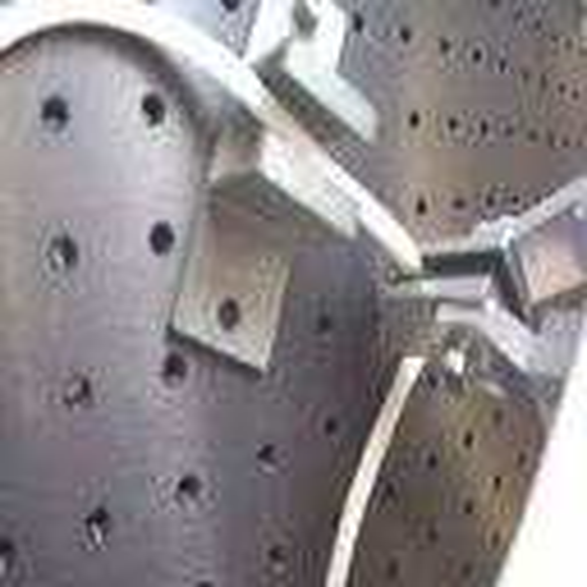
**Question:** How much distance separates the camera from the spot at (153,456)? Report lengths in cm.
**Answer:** Roughly 11 centimetres.

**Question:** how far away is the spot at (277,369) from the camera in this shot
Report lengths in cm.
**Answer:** Roughly 13 centimetres.

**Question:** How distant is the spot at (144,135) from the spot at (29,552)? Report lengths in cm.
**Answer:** Roughly 8 centimetres.

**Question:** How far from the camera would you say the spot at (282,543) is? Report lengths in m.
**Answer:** Roughly 0.14 metres.

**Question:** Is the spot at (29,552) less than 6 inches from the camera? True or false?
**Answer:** True.

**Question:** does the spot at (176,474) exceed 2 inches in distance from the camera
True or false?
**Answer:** True.

